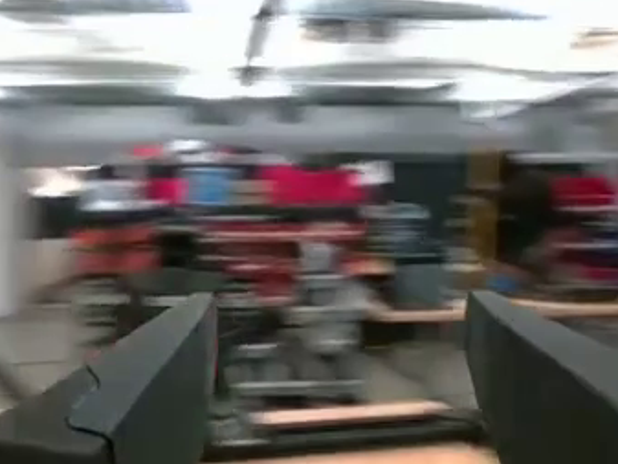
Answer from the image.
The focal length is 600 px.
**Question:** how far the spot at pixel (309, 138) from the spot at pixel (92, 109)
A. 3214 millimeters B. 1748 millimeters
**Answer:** B. 1748 millimeters

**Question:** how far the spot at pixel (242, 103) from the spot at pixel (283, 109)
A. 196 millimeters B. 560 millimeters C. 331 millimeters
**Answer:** C. 331 millimeters

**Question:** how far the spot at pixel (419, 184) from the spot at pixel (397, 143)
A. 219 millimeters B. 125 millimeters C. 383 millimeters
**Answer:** C. 383 millimeters

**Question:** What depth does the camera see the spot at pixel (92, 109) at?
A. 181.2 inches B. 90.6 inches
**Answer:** A. 181.2 inches

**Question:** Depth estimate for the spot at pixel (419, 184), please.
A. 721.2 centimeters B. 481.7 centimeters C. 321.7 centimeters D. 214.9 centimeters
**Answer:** B. 481.7 centimeters

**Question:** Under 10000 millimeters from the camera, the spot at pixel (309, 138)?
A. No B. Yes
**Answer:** B. Yes

